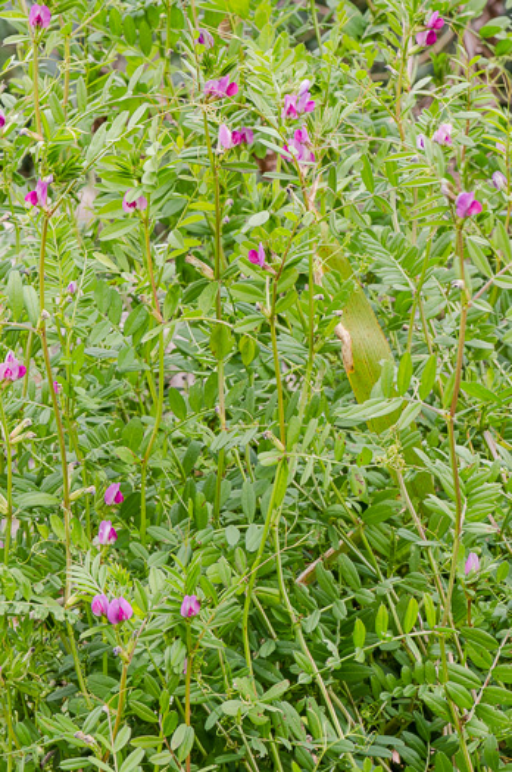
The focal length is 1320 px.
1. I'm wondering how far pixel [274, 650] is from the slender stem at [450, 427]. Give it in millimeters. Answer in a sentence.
The segment joining the slender stem at [450, 427] and pixel [274, 650] has a length of 250 millimetres.
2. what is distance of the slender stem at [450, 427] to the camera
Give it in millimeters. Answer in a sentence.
The distance from the camera to the slender stem at [450, 427] is 816 millimetres.
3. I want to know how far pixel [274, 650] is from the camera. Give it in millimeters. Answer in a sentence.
From the lens, pixel [274, 650] is about 967 millimetres away.
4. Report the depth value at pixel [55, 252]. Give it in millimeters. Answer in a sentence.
The camera's distance to pixel [55, 252] comes out to 1042 millimetres.
